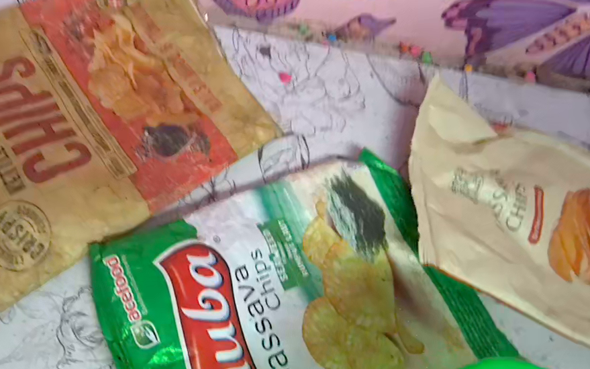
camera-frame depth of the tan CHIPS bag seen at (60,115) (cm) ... 31.1
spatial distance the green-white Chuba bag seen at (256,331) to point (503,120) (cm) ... 33.7
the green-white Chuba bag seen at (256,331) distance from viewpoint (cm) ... 32.9
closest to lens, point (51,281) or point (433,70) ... point (51,281)
